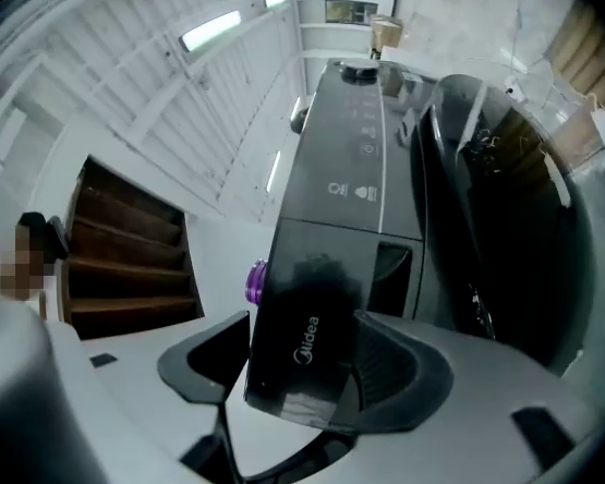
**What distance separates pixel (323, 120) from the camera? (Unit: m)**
The depth is 0.164 m.

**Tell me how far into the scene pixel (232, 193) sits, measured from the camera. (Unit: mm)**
Looks like 2721 mm.

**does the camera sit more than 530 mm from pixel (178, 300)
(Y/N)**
Y

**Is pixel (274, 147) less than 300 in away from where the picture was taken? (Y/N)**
Y

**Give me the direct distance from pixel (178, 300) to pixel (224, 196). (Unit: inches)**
Looks like 73.7 in.

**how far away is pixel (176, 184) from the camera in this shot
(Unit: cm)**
About 138.9 cm.

